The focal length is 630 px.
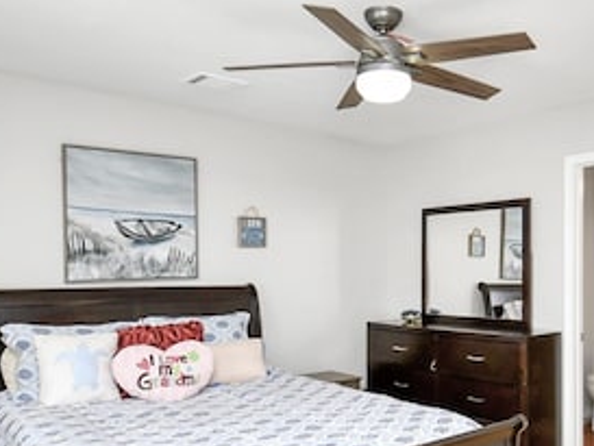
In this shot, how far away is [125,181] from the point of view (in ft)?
13.7

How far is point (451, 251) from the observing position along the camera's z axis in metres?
4.74

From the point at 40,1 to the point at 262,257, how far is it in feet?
7.68

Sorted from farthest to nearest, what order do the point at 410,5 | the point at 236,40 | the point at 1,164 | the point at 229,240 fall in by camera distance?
the point at 229,240, the point at 1,164, the point at 236,40, the point at 410,5

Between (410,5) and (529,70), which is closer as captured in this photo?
(410,5)

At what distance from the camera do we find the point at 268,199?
478 cm

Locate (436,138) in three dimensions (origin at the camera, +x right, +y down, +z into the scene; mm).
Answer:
(1126, -662, 4990)

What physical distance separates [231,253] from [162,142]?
87 cm

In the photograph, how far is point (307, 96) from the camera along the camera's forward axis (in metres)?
4.04

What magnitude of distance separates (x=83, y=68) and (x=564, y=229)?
9.93ft

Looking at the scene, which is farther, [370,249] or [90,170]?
[370,249]

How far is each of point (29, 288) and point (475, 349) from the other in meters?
2.72

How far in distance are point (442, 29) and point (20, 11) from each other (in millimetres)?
1803

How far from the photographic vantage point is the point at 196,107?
4.45m

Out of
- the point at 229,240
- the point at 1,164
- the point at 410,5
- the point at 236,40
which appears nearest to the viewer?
the point at 410,5

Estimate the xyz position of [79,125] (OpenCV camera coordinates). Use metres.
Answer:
(-1.26, -0.56, 4.07)

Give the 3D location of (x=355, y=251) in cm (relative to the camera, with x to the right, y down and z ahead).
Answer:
(51, 24, 519)

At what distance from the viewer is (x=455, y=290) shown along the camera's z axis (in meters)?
4.68

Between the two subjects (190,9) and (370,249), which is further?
(370,249)

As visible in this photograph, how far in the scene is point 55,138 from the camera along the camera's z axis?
13.1 ft

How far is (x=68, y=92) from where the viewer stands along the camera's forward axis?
4050 millimetres

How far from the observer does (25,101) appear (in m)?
3.91

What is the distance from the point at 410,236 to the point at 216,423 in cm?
279
